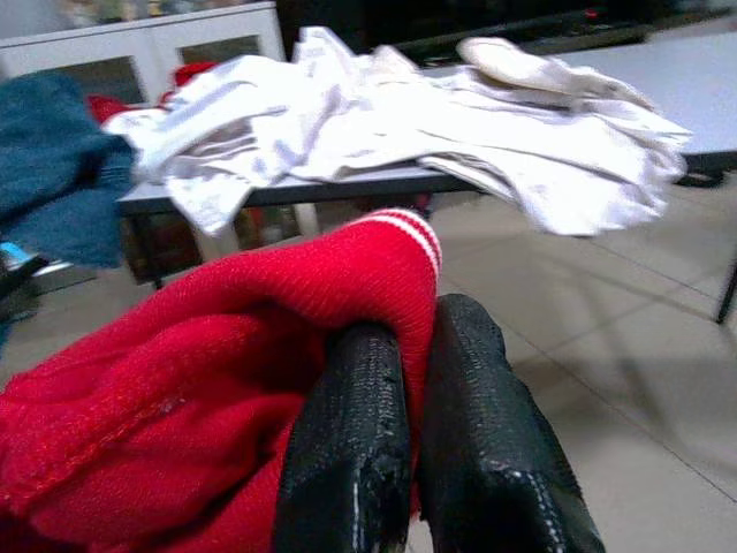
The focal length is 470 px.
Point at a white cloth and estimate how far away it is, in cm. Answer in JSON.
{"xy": [569, 149], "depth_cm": 41.1}
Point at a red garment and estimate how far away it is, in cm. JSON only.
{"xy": [144, 438], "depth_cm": 7.6}
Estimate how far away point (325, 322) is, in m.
0.074
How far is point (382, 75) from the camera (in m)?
0.689
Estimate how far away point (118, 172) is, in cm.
51.8
